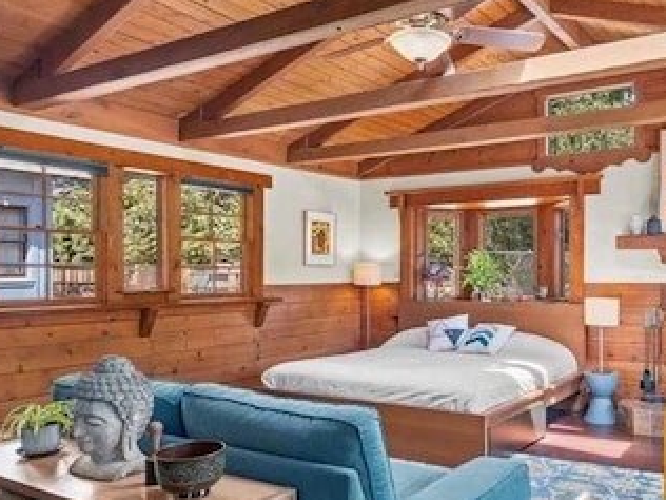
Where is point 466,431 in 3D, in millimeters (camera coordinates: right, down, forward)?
(885, 1190, 4021)

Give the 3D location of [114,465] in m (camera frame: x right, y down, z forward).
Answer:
(-0.74, 0.75, 2.35)

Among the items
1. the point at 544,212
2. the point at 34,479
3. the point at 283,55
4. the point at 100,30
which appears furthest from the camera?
the point at 544,212

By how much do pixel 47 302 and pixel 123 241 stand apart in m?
0.69

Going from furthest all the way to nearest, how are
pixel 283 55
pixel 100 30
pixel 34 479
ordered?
pixel 283 55, pixel 100 30, pixel 34 479

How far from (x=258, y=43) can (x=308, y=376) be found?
245 centimetres

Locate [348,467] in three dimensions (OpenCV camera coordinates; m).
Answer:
(0.06, 0.72, 2.09)

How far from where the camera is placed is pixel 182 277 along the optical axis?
5657mm

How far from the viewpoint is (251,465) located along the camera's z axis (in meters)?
2.27

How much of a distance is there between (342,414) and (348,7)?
1.77 meters

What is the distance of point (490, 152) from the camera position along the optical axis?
244 inches

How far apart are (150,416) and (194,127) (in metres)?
3.44

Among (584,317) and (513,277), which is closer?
(584,317)

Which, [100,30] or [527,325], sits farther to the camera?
[527,325]

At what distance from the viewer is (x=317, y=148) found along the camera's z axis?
20.7ft

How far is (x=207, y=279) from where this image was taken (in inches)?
232

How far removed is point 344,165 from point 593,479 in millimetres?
4389

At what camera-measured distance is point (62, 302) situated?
4895 mm

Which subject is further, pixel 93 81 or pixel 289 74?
pixel 289 74

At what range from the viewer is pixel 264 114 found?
5.13 m

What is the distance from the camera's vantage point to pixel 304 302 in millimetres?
6649

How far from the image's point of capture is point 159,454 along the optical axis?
7.15 ft

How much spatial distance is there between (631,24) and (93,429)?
4066mm
